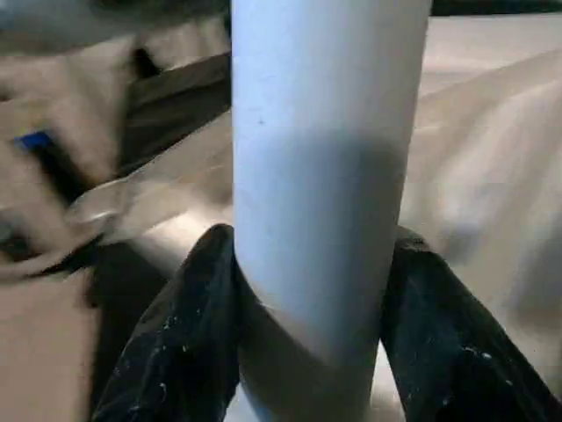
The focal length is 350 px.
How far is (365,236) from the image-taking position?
0.074m

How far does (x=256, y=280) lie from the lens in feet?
0.262

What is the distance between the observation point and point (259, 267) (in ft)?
0.258

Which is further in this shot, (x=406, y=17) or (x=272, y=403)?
(x=272, y=403)

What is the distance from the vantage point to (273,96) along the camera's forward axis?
0.066 m

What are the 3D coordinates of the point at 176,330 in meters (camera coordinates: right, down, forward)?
(-0.019, 0.021, 0.062)

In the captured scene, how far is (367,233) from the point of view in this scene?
0.241ft

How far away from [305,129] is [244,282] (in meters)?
0.039

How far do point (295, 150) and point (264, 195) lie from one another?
1.2cm

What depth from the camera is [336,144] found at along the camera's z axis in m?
0.065

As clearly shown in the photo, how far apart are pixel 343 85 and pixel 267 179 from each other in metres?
0.023

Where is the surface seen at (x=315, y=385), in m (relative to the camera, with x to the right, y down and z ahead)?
(0.008, 0.044, 0.086)

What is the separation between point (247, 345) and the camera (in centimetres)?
8.8

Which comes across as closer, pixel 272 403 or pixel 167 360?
pixel 167 360

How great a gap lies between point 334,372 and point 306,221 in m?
0.042

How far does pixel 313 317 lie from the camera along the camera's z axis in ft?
0.256
